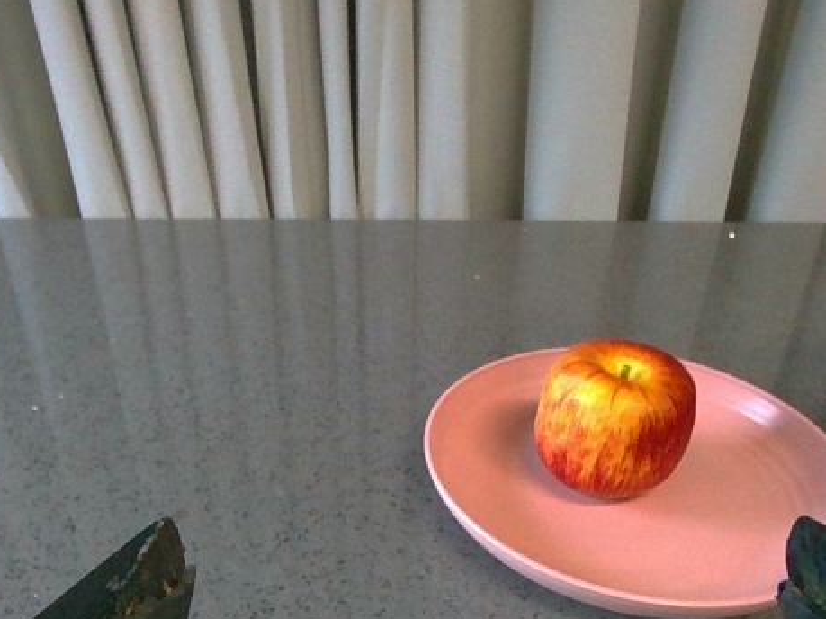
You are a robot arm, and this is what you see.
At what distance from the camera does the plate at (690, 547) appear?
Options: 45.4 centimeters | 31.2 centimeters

31.2 centimeters

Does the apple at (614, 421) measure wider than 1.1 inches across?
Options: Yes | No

Yes

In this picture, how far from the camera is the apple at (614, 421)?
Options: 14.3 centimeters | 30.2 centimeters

30.2 centimeters

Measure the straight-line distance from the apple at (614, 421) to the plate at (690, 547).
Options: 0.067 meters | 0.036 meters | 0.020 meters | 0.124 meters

0.067 meters

